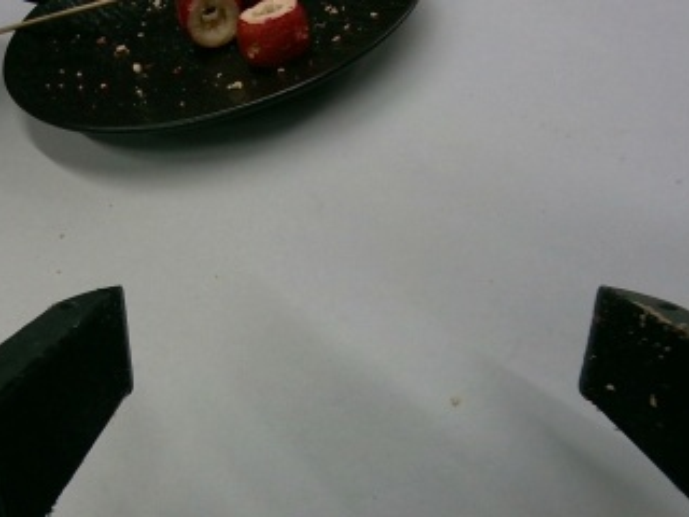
In the depth comparison of pixel (x=285, y=44) and pixel (x=141, y=345), the closer one is pixel (x=141, y=345).
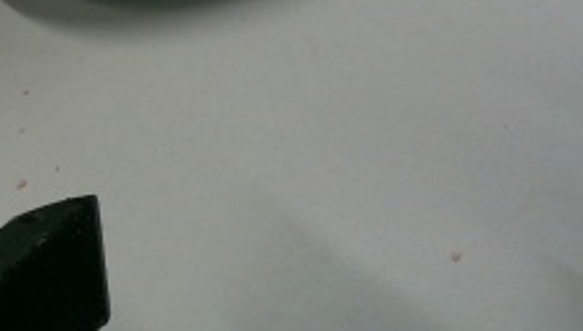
In the depth comparison of pixel (x=183, y=165) and pixel (x=186, y=275), the closer one is pixel (x=186, y=275).
